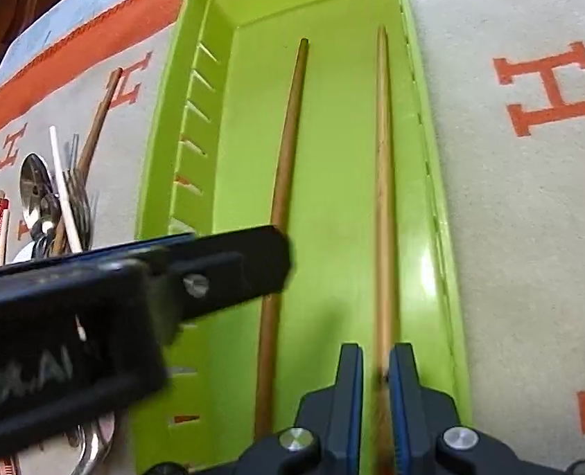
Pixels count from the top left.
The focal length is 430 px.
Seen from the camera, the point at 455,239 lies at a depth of 14.8 centimetres.
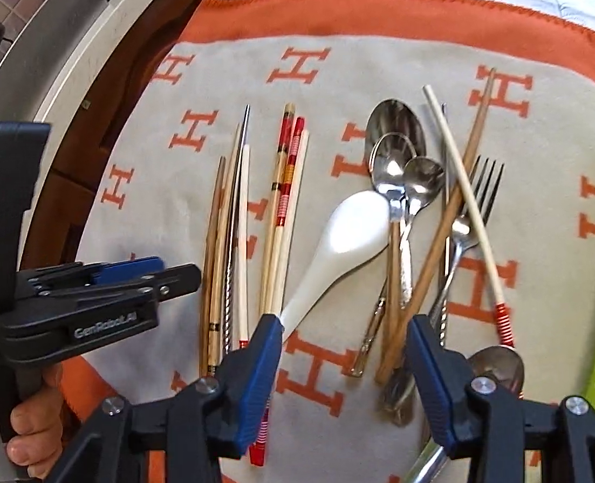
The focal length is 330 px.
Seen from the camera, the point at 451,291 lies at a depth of 17.0 centimetres.
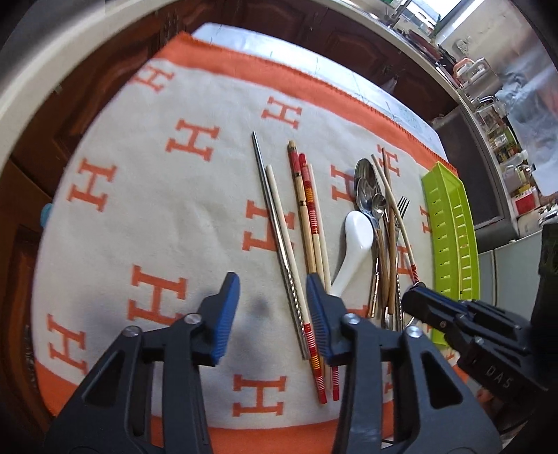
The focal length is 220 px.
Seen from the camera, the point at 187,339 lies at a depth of 6.3 centimetres.
